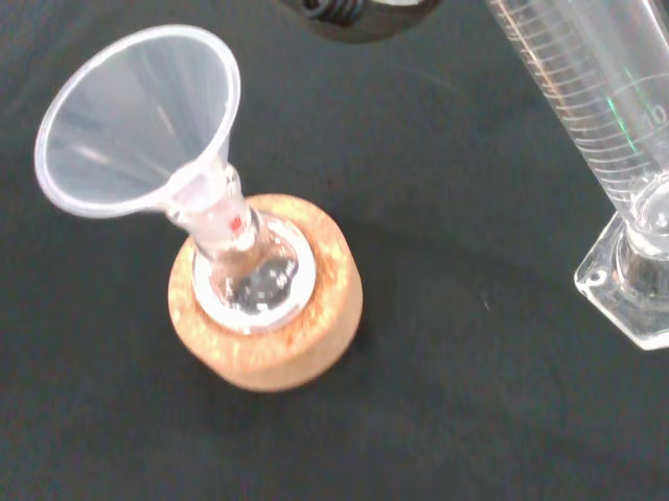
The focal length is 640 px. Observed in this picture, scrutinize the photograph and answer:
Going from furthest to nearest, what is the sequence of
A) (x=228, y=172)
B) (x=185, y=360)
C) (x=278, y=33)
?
(x=278, y=33), (x=185, y=360), (x=228, y=172)

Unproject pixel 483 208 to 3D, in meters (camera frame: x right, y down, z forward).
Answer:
(0.067, -0.020, 0.294)

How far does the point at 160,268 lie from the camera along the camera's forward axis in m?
0.314

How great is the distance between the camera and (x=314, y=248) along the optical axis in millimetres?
261

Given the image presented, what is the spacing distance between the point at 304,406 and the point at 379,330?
4.5cm

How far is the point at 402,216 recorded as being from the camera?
30.0 centimetres

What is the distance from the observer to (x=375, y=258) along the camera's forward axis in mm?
293

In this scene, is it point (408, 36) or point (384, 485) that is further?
point (408, 36)

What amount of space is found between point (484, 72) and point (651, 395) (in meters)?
0.176

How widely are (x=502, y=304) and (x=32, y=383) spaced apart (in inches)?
8.51

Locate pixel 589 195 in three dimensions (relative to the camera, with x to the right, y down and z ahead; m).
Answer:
(0.112, -0.025, 0.286)

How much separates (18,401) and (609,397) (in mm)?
255

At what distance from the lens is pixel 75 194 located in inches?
6.98

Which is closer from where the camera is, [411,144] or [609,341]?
[609,341]

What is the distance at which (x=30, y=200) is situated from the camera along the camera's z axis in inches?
13.85

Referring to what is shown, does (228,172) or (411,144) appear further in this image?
(411,144)

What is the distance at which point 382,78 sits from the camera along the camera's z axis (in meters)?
0.343

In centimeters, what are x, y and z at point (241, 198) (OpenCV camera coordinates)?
(-3.2, -1.8, 21.7)

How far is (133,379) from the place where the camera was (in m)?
0.289

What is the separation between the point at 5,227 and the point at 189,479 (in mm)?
180

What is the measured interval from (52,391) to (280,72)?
0.666ft

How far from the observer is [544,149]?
302 mm

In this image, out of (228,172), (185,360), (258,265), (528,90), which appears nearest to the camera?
(228,172)
